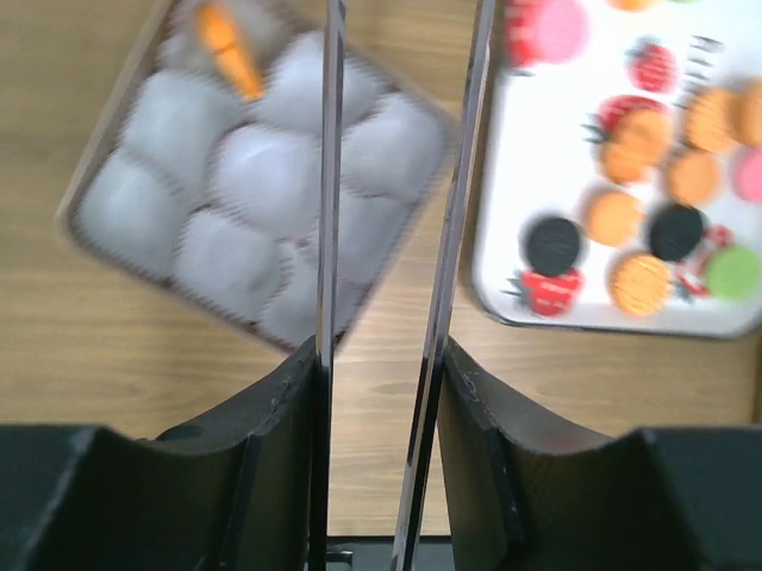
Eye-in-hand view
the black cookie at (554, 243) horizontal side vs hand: right
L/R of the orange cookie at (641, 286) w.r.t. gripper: right
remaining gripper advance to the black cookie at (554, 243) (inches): 6.6
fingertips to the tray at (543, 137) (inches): 10.3
